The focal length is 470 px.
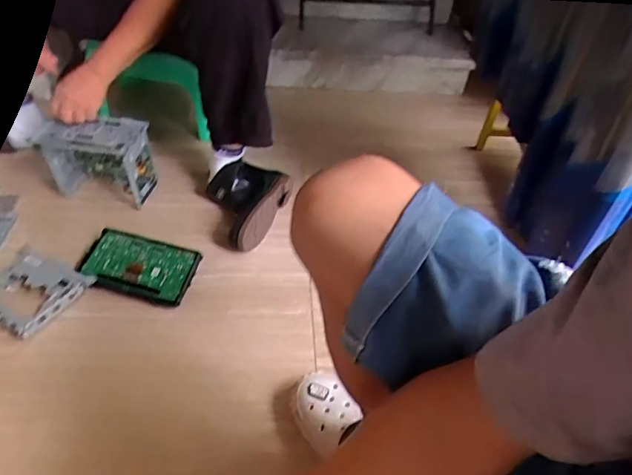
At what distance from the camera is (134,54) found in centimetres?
83.9

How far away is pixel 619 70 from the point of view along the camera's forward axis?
2.239ft

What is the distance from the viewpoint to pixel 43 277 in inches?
32.47

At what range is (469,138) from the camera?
1433 mm

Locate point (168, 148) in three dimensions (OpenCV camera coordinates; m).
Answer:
(-0.373, -0.225, 1.196)

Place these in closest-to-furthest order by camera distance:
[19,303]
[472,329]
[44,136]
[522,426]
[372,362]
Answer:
[522,426] → [472,329] → [372,362] → [19,303] → [44,136]

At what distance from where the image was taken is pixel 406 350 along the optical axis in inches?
14.14

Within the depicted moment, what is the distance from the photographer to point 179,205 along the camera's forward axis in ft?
3.27

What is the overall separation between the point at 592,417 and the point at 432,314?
0.418 feet

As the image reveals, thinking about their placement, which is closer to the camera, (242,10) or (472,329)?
(472,329)

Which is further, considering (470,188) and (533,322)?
(470,188)

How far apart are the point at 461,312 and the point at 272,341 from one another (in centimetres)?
50.9

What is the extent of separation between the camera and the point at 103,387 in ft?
2.40

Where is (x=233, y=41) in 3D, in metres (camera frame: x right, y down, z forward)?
(-0.124, -0.294, 0.714)

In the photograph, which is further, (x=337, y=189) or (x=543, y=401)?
(x=337, y=189)

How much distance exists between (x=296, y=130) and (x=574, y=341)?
1232 mm

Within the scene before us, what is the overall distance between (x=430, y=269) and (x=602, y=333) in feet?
0.47

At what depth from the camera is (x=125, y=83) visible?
47.77 inches

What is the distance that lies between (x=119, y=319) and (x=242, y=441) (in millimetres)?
300

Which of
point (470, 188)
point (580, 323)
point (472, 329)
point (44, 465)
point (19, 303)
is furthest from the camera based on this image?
point (470, 188)

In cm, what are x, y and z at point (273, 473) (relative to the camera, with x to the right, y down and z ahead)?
(-6.0, 33.2, 66.7)

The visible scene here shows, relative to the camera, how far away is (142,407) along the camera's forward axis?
2.368 ft

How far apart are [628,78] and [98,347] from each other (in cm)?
88.9
